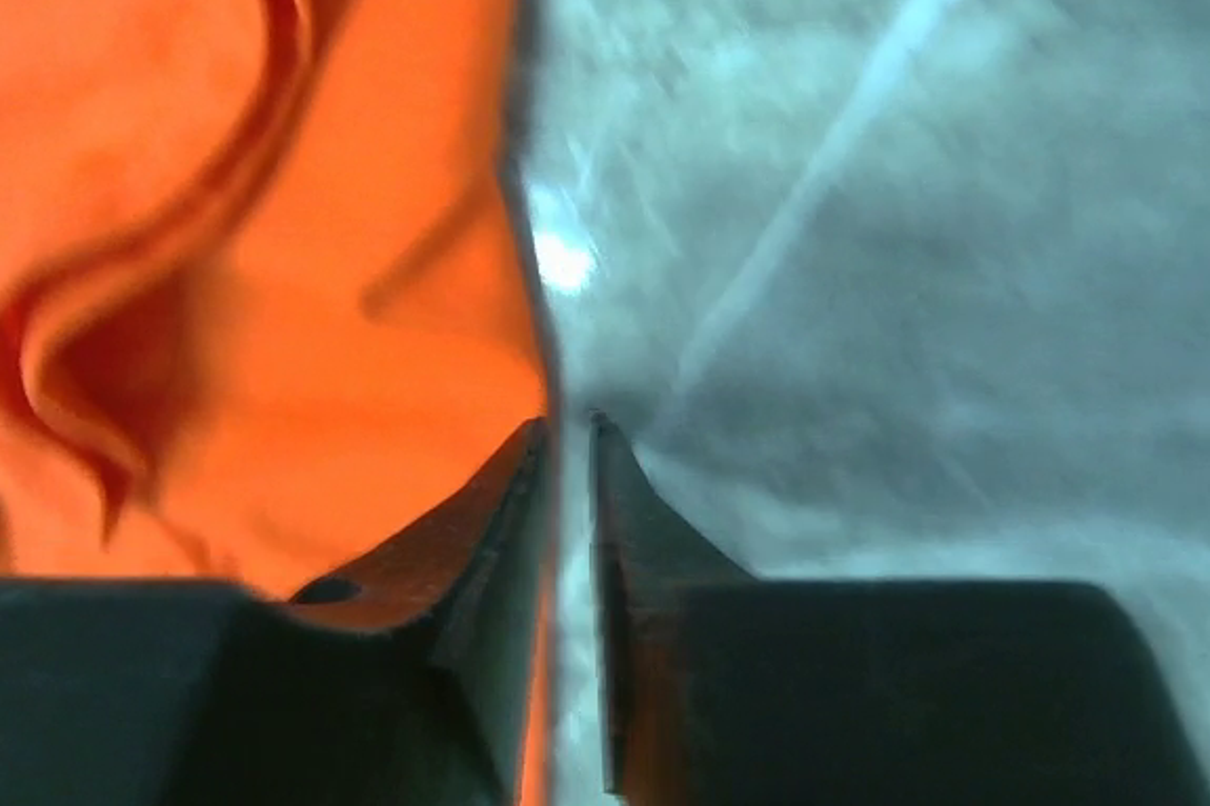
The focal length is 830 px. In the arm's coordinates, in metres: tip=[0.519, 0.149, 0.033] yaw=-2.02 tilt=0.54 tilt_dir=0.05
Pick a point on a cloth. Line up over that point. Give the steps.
Cloth: pixel (217, 310)
Where the gripper would land: (583, 415)
Gap right in the picture ≈ -0.072 m
Gap up in the picture ≈ 0.016 m
Picture right, in the arm's axes = (cos(yaw), sin(yaw)) = (cos(-2.02), sin(-2.02)) = (-0.434, -0.901)
Picture up, in the arm's axes = (-sin(yaw), cos(yaw)) = (0.901, -0.434)
Move = gap right × picture right + gap up × picture up = -0.072 × (-0.434, -0.901) + 0.016 × (0.901, -0.434) = (0.046, 0.058) m
Target = tip + move = (0.519, 0.149) + (0.046, 0.058) = (0.565, 0.207) m
Distance to move = √(0.046² + 0.058²) = 0.074 m
Lined up already (within 0.02 m)? 0.074 ≥ 0.02, so no
